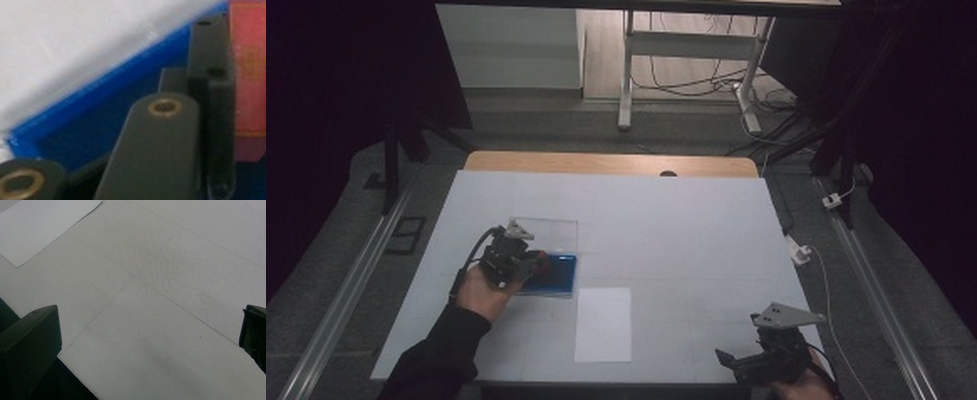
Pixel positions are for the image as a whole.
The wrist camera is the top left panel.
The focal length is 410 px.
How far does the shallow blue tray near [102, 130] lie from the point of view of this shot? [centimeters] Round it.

15 cm.

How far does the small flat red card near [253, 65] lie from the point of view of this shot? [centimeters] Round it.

10 cm.

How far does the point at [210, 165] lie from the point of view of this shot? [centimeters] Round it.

9 cm.

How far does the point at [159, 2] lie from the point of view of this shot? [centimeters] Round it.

18 cm.

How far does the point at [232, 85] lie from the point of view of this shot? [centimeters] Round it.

8 cm.

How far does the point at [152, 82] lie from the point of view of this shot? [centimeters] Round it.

16 cm.

